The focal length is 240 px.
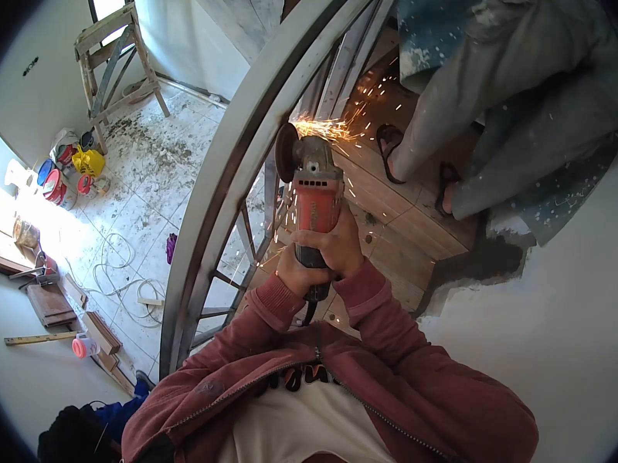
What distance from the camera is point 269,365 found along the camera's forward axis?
22.8 cm

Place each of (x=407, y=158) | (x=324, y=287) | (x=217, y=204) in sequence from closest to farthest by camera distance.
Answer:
1. (x=217, y=204)
2. (x=324, y=287)
3. (x=407, y=158)

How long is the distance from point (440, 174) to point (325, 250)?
79.8 cm

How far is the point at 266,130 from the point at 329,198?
13.5 cm

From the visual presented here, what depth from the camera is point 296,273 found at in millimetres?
327

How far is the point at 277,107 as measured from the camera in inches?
12.03

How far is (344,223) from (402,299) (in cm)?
76.4

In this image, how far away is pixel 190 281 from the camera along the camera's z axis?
315 mm

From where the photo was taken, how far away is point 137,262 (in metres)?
1.570

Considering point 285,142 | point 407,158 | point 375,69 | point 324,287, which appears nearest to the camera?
point 285,142

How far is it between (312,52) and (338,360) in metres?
0.410

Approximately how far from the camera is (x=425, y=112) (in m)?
0.458

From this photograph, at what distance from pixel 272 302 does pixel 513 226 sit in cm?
81.2

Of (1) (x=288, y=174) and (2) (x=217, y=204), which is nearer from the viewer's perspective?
(2) (x=217, y=204)

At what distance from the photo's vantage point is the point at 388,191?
82.8 centimetres

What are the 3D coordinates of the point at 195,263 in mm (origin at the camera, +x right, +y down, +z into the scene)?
(-159, 44, 302)

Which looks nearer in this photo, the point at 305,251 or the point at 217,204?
the point at 217,204

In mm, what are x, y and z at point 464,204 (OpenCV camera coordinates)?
(515, -93, 667)

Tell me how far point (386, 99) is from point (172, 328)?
44.92 inches

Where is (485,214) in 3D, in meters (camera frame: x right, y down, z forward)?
(0.732, -0.075, 0.792)

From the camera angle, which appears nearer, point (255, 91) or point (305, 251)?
point (255, 91)

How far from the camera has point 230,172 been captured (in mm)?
256

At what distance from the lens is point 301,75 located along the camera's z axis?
285 mm
